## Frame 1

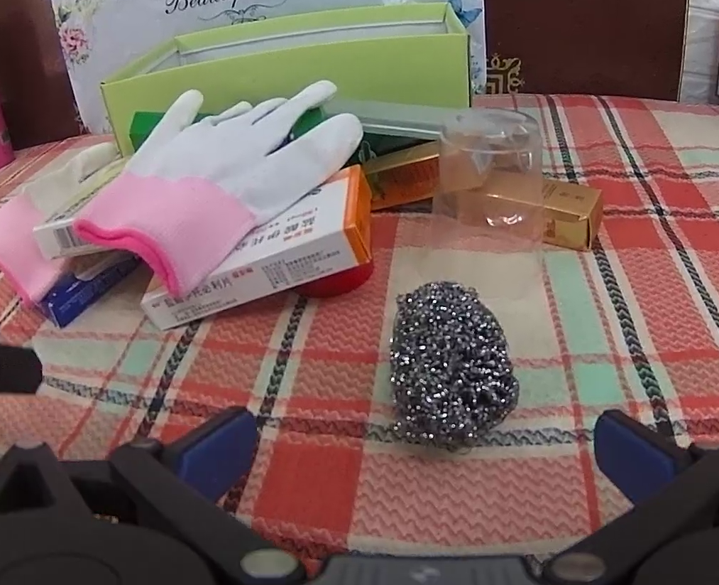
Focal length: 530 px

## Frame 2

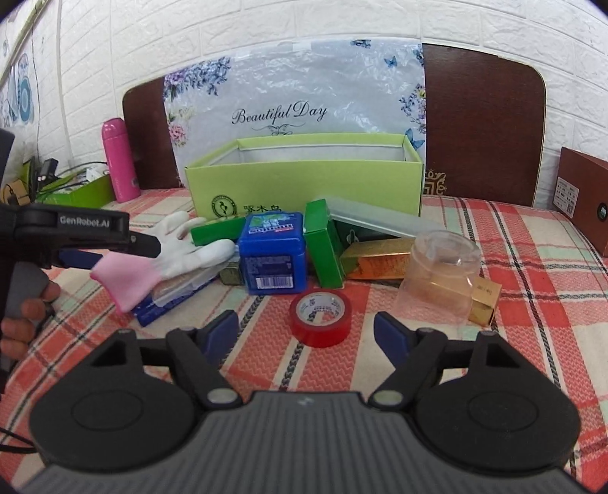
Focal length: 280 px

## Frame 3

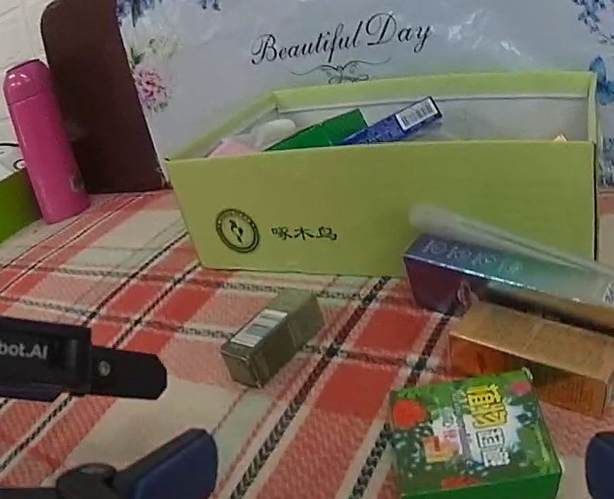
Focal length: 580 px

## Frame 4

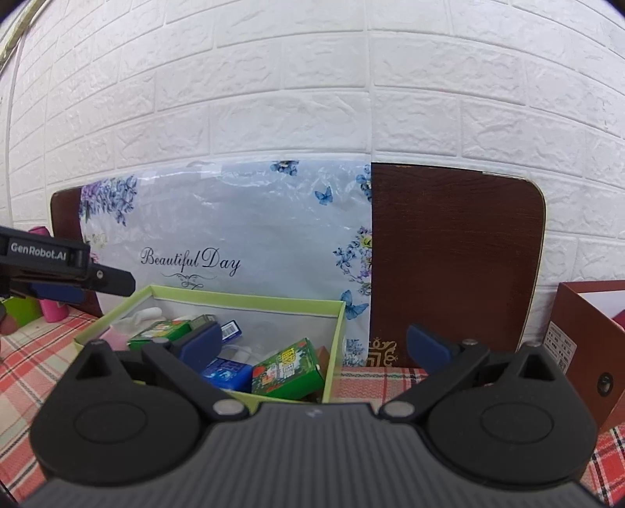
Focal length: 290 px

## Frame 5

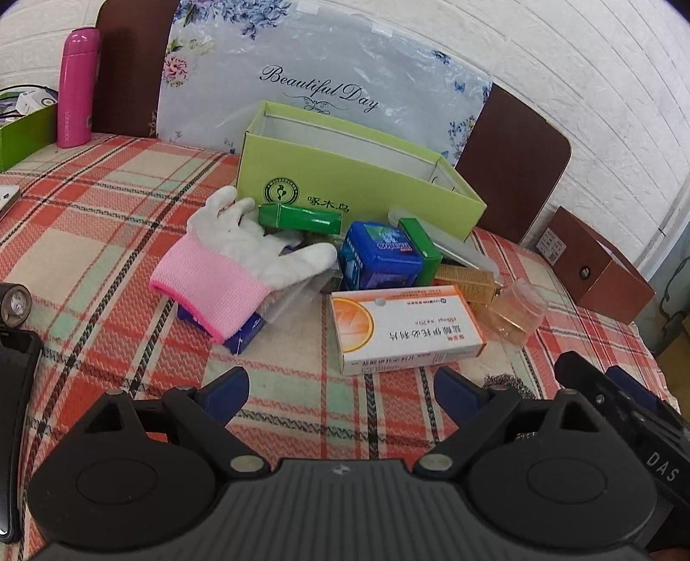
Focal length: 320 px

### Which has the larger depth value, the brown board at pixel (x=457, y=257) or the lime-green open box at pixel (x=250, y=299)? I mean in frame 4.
the lime-green open box

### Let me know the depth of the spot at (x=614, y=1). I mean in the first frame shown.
about 16.1 in

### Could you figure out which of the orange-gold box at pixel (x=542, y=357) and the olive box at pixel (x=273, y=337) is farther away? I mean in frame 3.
the olive box

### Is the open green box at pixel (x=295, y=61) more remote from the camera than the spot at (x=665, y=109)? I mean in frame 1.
nope

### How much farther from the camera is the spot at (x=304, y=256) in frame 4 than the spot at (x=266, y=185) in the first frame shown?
2.8 in

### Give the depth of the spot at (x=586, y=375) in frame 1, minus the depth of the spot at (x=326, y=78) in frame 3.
-11.6 in

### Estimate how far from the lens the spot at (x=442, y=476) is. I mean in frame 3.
about 7.7 in

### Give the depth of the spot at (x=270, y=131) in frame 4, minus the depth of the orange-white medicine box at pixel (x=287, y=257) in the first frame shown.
3.6 in

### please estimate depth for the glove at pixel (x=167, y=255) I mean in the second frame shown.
about 10.1 in

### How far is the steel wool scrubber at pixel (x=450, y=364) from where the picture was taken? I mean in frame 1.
about 6.6 in

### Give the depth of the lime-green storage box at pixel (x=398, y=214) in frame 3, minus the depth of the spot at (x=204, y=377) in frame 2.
10.5 in

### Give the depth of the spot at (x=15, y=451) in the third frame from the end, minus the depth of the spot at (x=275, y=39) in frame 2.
-3.5 in

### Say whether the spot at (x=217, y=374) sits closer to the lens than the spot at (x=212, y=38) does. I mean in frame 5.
yep

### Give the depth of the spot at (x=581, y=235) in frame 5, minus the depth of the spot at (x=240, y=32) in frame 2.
2.9 in

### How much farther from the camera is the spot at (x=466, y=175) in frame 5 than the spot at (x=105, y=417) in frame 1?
10.7 in

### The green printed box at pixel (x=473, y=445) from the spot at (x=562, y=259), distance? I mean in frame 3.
about 4.4 in

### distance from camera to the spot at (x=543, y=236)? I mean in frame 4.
about 10.3 in

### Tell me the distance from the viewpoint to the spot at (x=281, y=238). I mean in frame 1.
about 9.2 in

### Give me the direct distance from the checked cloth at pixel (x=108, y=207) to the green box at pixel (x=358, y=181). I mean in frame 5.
about 10.4 in

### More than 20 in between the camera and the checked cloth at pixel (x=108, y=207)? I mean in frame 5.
nope

